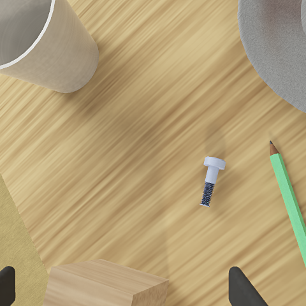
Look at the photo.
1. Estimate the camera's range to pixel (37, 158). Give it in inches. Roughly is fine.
Roughly 12 inches from the viewpoint.
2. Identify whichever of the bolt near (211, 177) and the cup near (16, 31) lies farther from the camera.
The cup is further.
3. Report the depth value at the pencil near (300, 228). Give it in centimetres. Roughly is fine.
The depth is 21 centimetres.
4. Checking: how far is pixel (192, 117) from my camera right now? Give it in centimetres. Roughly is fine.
Somewhere near 26 centimetres.
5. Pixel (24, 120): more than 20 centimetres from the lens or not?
yep
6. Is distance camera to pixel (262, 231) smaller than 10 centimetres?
nope
